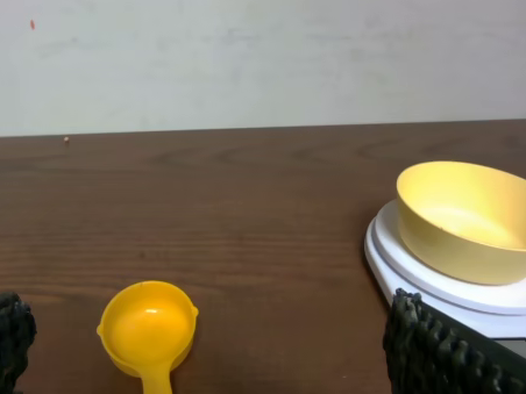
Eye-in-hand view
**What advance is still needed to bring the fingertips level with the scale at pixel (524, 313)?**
12.8 centimeters along the approach axis.

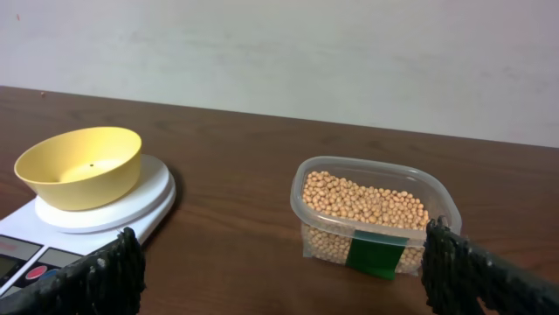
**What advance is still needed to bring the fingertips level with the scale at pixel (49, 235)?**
14.8 centimeters along the approach axis.

